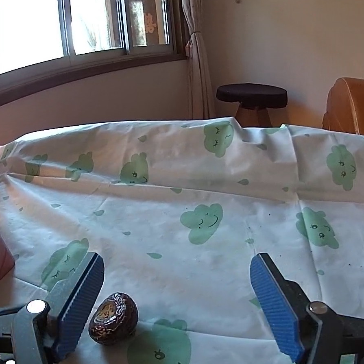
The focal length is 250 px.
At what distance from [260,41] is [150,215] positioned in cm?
232.8

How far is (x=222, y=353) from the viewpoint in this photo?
0.14 m

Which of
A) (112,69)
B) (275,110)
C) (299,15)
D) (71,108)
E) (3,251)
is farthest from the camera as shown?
(275,110)

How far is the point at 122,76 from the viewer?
159.6cm

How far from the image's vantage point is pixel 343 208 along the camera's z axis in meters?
0.26

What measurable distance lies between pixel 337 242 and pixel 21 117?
1357mm

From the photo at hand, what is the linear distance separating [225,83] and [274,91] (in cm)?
65.0

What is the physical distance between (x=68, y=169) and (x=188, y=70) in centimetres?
215.0

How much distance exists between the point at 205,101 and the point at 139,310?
2284mm

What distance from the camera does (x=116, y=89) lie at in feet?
5.17

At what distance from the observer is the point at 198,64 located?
6.921ft

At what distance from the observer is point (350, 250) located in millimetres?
203

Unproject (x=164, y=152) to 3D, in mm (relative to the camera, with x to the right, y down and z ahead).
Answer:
(-25, -42, 348)

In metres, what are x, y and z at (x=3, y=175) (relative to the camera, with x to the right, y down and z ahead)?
(-0.338, -0.015, 0.386)

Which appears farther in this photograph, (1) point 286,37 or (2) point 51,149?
(1) point 286,37

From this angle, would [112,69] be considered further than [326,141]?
Yes

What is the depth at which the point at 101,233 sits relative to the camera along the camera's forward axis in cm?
25.4

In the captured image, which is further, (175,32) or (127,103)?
(175,32)

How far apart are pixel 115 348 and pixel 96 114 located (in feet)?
5.03

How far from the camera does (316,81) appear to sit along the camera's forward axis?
1909mm

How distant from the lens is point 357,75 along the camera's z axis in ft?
5.47

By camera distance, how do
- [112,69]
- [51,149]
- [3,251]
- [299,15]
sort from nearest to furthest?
[3,251], [51,149], [112,69], [299,15]

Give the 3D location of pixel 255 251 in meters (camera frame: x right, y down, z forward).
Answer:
(0.068, 0.064, 0.216)
